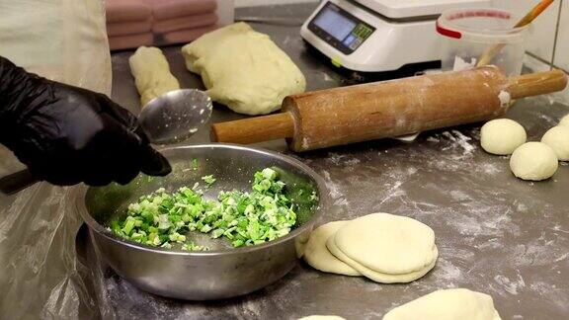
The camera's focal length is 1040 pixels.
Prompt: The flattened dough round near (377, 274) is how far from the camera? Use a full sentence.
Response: In this image, the depth of the flattened dough round near (377, 274) is roughly 104 cm.

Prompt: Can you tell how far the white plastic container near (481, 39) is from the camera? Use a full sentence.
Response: The camera is separated from the white plastic container near (481, 39) by 136 cm.

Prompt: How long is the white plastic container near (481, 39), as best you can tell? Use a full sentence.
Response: The length of the white plastic container near (481, 39) is about 12 cm.

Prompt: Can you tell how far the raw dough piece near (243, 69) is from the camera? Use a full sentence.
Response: Along the camera's viewing axis, the raw dough piece near (243, 69) is 138 cm out.

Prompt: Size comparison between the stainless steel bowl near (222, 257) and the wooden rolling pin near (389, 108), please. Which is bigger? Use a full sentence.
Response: Comparing the stainless steel bowl near (222, 257) with the wooden rolling pin near (389, 108) by longest dimension, the larger is the wooden rolling pin.

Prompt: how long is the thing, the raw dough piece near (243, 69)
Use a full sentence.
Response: End to end, the raw dough piece near (243, 69) spans about 17 cm.

